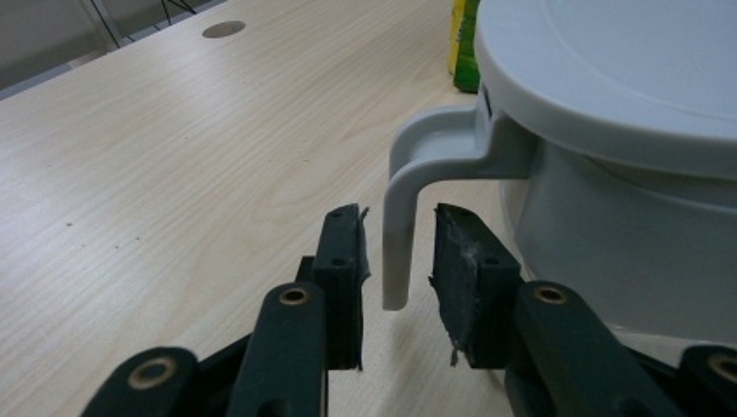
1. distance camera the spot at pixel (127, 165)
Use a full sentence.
Along the camera's viewing axis, the spot at pixel (127, 165) is 259 mm out.
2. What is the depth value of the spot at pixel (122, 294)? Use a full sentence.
The spot at pixel (122, 294) has a depth from the camera of 182 mm.
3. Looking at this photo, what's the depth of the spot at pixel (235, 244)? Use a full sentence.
Relative to the camera, the spot at pixel (235, 244) sits at a depth of 198 mm.
